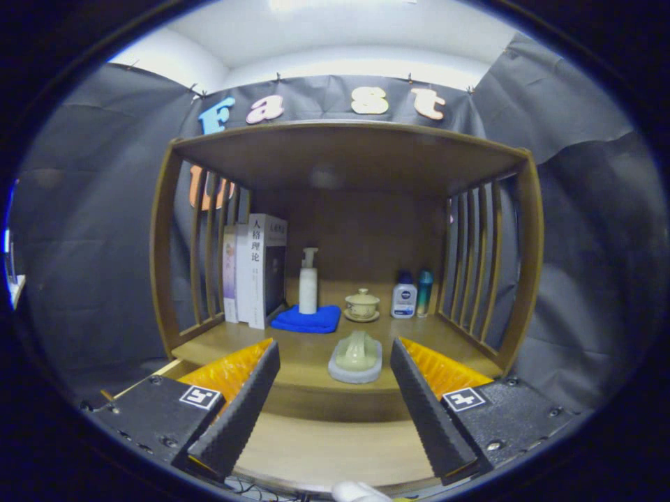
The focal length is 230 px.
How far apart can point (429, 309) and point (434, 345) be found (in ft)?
0.68

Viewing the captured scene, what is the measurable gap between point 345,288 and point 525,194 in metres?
0.47

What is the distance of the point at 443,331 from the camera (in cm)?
42.1

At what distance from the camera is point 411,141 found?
249 millimetres

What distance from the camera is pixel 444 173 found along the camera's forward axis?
0.35 meters

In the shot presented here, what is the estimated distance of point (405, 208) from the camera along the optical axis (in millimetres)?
549

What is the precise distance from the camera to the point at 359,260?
563 mm

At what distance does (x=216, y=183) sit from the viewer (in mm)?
400

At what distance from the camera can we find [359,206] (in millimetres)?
559

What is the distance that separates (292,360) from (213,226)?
0.32 metres

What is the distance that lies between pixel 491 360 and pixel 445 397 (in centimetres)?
31.5

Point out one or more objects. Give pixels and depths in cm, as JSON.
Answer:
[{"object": "saucer", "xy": [362, 317], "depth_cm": 49.5}, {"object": "countertop", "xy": [300, 348], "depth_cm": 34.8}, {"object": "wooden cabinet", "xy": [520, 279], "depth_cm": 23.2}, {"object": "folded blue cloth", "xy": [307, 319], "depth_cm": 45.1}]

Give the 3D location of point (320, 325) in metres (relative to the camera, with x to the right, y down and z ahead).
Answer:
(-0.030, 0.172, 0.432)

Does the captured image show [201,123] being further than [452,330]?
Yes

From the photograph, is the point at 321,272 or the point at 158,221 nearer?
the point at 158,221

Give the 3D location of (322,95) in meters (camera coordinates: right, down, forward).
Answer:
(-0.077, -0.953, 0.915)

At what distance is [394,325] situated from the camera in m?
0.47
